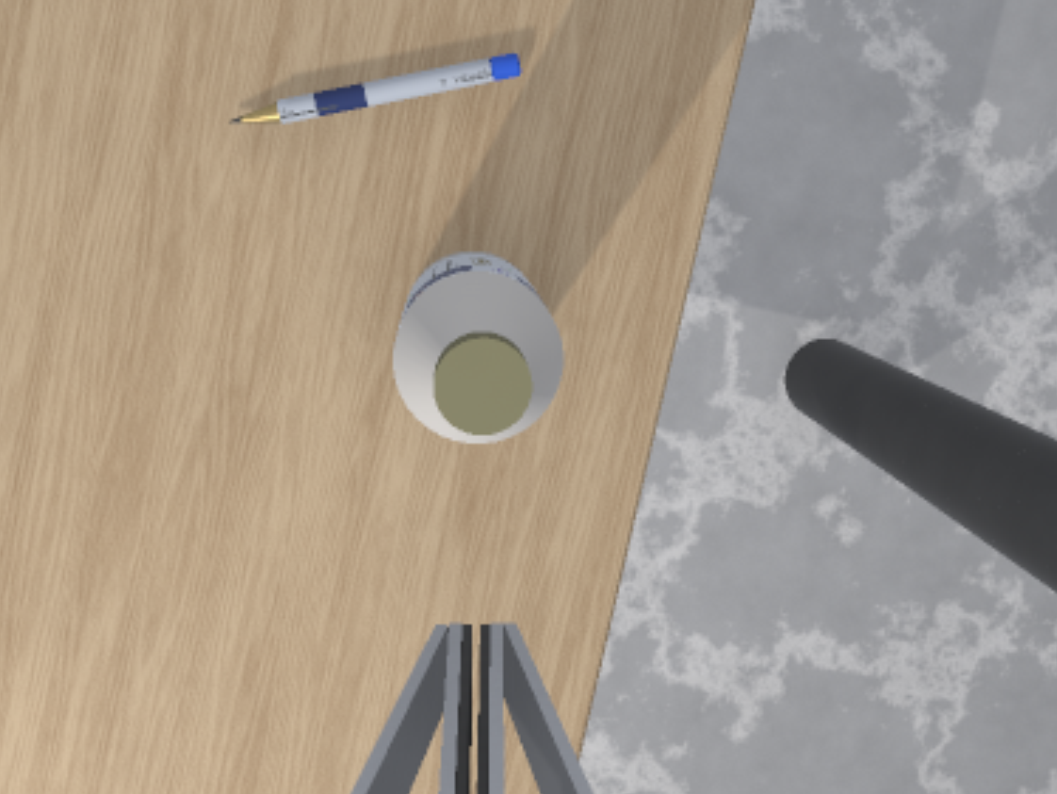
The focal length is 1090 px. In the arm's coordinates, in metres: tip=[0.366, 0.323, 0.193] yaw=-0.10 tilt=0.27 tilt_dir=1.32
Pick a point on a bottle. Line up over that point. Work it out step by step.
Bottle: at (479, 363)
Where the gripper would land: (459, 364)
Offset right in the image ≈ 0.006 m
Offset up in the image ≈ 0.000 m
Image right, in the arm's axes = (cos(yaw), sin(yaw)) = (cos(-0.10), sin(-0.10)) = (0.995, -0.100)
Image up, in the arm's axes = (-sin(yaw), cos(yaw)) = (0.100, 0.995)
Move = offset right × image right + offset up × image up = 0.006 × (0.995, -0.100) + 0.000 × (0.100, 0.995) = (0.006, -0.001) m
Goal = tip + move = (0.366, 0.323) + (0.006, -0.001) = (0.372, 0.322) m
Distance to move = √(0.006² + (-0.001)²) = 0.006 m
Lined up before moving (within 0.02 m)? 0.006 < 0.02, so yes
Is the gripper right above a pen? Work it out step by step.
Pen: at (385, 91)
Where the gripper would land: (459, 364)
Offset right in the image ≈ -0.029 m
Offset up in the image ≈ 0.090 m
Image right, in the arm's axes = (cos(yaw), sin(yaw)) = (cos(-0.10), sin(-0.10)) = (0.995, -0.100)
Image up, in the arm's axes = (-sin(yaw), cos(yaw)) = (0.100, 0.995)
Move = offset right × image right + offset up × image up = -0.029 × (0.995, -0.100) + 0.090 × (0.100, 0.995) = (-0.020, 0.092) m
Goal = tip + move = (0.366, 0.323) + (-0.020, 0.092) = (0.346, 0.415) m
Distance to move = √((-0.020)² + 0.092²) = 0.094 m
Lined up (within 0.02 m)? 0.094 ≥ 0.02, so no
